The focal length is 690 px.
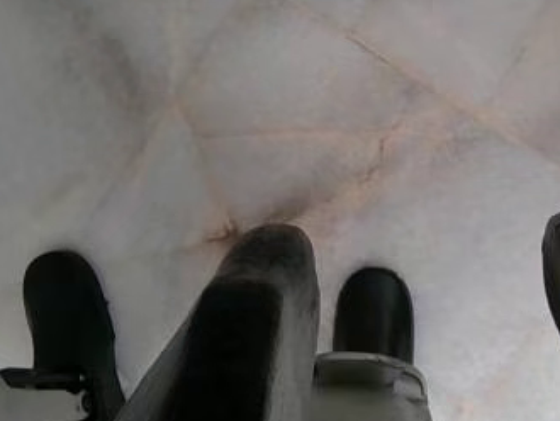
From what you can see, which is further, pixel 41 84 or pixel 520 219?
pixel 41 84

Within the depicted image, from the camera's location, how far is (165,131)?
0.67 metres

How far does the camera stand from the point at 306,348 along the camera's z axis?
0.303 ft

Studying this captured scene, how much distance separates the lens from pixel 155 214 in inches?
26.38

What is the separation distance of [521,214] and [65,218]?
1.412 ft

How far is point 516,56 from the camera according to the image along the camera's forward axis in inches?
24.18

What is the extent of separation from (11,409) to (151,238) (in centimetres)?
20.9

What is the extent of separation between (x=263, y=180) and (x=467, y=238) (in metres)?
0.20

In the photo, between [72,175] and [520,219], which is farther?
[72,175]

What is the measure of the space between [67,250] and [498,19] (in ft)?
1.52

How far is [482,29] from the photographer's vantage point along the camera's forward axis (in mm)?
620

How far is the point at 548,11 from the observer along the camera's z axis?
0.61 m

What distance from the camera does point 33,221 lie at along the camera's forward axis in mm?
690

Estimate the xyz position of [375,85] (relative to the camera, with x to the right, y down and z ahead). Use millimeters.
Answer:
(90, -117, 636)

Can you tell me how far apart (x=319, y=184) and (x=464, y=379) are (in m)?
0.22

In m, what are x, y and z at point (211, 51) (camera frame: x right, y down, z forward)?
(-0.065, -0.152, 0.664)

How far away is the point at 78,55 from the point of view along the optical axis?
68.7 cm

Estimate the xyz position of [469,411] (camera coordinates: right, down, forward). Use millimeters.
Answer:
(172, 183, 618)

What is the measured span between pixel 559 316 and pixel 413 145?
21.53 inches

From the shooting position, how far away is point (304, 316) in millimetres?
91
